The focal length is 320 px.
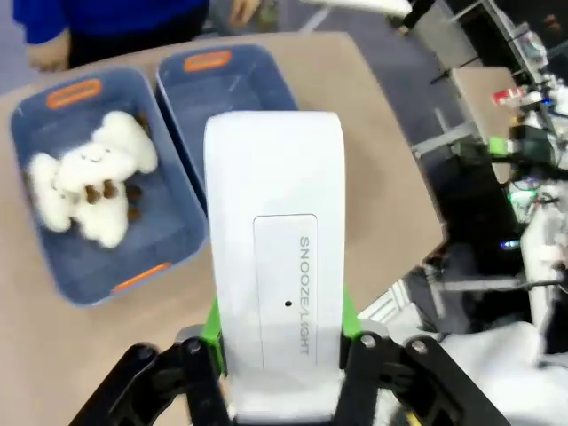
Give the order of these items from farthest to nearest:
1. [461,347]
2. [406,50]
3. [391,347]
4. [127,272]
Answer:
[406,50] > [461,347] > [127,272] > [391,347]

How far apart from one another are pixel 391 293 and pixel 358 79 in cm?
56.4

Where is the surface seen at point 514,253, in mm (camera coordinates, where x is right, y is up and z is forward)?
(1806, -278, 2059)

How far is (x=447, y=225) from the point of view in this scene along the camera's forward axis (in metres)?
1.794

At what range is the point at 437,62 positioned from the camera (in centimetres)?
274.9

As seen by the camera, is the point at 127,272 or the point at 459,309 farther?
the point at 459,309

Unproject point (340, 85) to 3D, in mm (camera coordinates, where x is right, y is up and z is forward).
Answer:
(129, 299, 680)

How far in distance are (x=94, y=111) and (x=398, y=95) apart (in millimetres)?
2322

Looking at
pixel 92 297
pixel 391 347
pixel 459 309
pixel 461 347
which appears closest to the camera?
pixel 391 347

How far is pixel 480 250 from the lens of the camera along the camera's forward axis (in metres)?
2.330

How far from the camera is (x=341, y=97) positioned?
2.204 feet

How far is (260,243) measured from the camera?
0.344 ft

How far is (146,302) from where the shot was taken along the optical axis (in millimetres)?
416

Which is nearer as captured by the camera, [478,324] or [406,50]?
[478,324]

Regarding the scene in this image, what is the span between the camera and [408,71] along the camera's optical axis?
7.913 ft

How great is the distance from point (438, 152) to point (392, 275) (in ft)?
6.809

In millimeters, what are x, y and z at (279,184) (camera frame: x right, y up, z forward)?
(-1, 11, 101)

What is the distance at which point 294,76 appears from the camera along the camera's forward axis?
61.8cm

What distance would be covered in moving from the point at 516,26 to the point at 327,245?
463.3 cm

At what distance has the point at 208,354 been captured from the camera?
0.100 m

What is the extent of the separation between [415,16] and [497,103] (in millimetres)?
1362

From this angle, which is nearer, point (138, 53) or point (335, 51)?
point (138, 53)

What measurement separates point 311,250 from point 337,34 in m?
0.789
